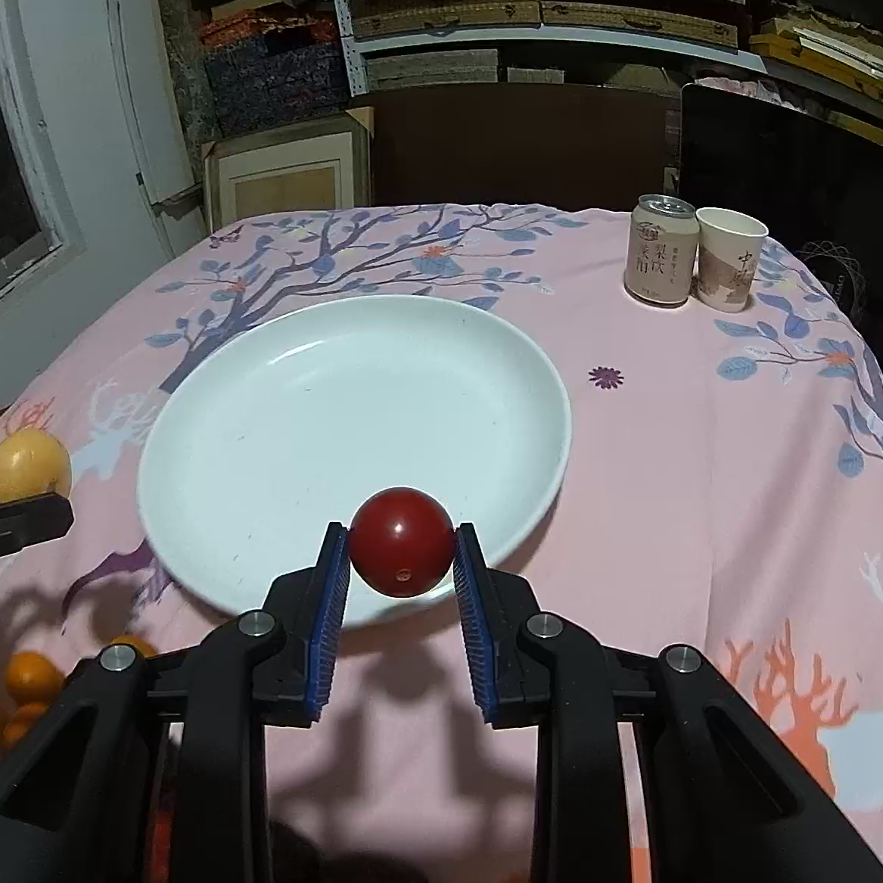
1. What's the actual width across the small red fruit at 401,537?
2.8cm
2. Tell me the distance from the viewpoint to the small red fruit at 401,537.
11.0cm
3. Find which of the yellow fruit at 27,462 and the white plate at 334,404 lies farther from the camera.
the white plate
